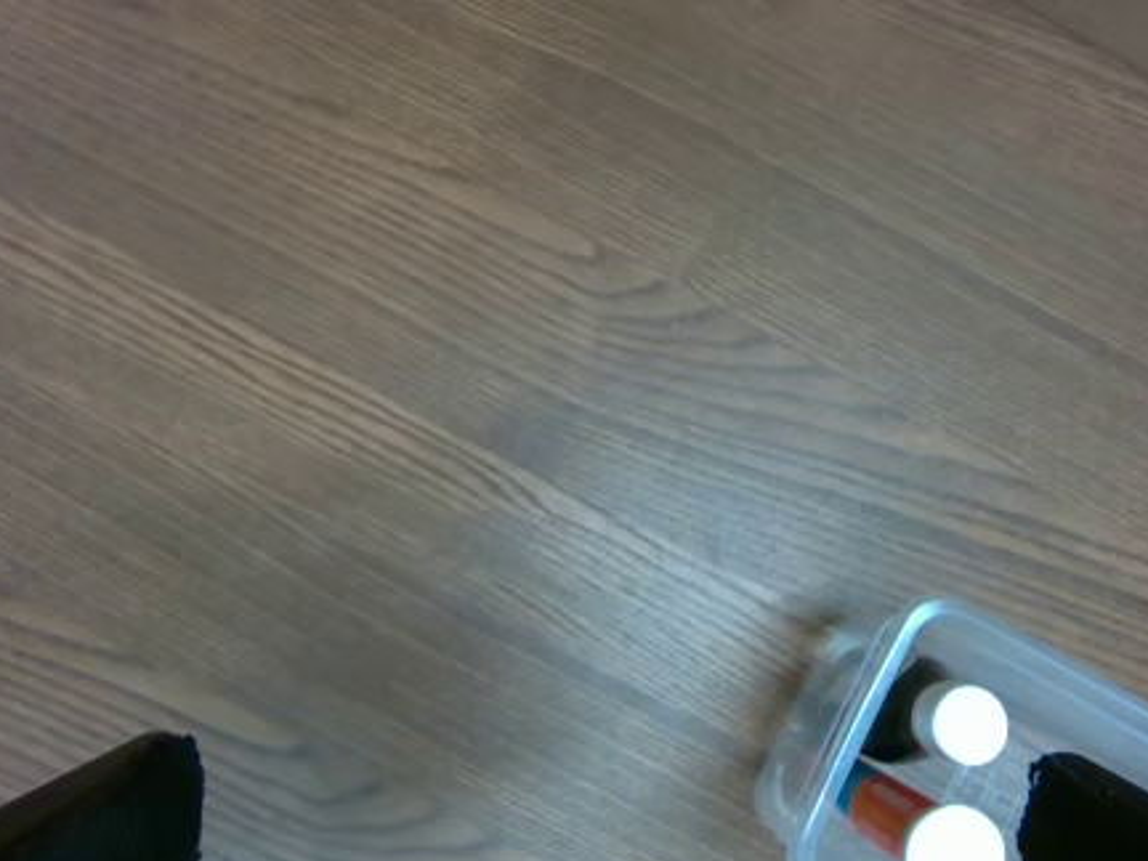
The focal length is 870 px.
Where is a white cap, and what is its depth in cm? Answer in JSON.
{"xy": [957, 849], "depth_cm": 29.3}
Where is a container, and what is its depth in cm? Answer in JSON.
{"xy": [1074, 713], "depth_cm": 44.7}
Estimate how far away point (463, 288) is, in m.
0.437
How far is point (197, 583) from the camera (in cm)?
40.4
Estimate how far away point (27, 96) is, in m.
0.423
